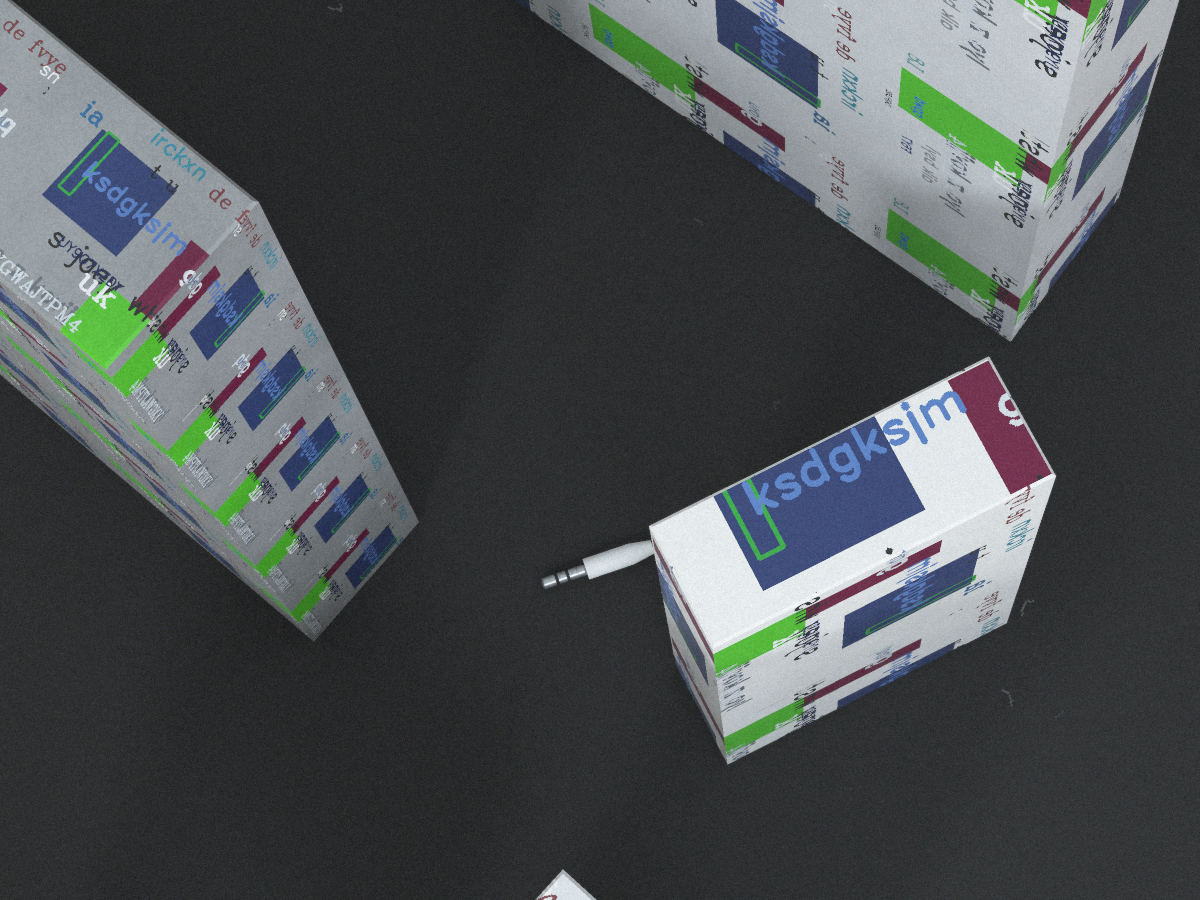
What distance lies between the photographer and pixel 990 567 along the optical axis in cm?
83.3

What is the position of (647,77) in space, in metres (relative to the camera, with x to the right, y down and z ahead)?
(0.015, -0.117, 0.971)

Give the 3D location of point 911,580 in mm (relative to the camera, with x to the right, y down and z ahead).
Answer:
(80, 34, 796)

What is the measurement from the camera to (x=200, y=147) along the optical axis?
3.244 feet

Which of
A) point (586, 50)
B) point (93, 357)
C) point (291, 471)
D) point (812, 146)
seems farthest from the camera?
point (586, 50)

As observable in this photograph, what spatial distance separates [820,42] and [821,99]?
0.041m

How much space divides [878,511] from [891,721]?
18.3cm

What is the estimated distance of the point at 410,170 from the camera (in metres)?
0.983

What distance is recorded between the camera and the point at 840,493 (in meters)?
0.761

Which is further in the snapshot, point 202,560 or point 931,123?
point 202,560

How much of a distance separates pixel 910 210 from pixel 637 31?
3.99 inches

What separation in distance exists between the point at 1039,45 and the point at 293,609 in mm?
291

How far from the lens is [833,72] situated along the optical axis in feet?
2.798

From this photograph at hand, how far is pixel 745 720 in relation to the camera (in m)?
0.871

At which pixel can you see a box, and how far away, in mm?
(852, 558), 756 mm

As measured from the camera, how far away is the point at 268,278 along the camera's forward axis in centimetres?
70.2

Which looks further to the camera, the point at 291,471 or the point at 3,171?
the point at 291,471

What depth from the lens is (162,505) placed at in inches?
36.43
